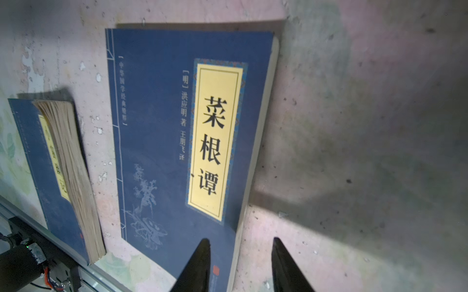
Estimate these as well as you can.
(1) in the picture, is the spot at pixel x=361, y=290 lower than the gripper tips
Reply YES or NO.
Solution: YES
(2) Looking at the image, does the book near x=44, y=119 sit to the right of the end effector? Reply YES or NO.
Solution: NO
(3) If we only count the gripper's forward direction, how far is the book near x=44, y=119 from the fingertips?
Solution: roughly 94 millimeters
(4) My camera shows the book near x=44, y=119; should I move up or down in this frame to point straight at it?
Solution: up
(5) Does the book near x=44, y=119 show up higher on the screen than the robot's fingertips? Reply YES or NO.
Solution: YES
